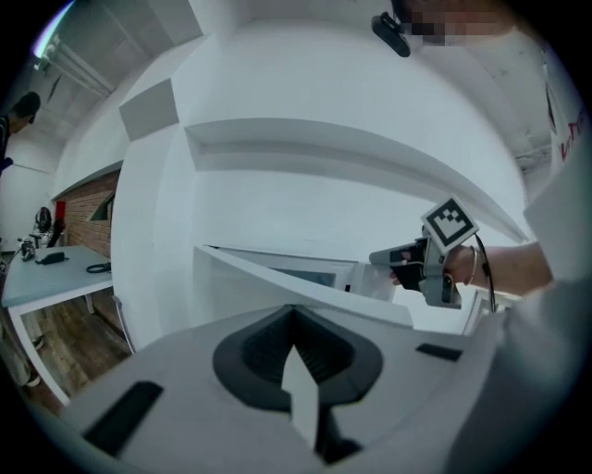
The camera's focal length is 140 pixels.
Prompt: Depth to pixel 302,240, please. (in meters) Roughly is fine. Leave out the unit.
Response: 0.59

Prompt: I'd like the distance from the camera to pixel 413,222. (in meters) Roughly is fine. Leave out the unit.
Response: 0.61

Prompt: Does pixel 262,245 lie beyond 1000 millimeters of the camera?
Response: No.

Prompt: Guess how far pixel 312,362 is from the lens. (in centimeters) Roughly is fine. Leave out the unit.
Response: 8

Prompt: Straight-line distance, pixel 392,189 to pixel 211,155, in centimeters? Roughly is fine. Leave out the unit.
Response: 92

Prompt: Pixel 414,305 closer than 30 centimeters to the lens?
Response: No.

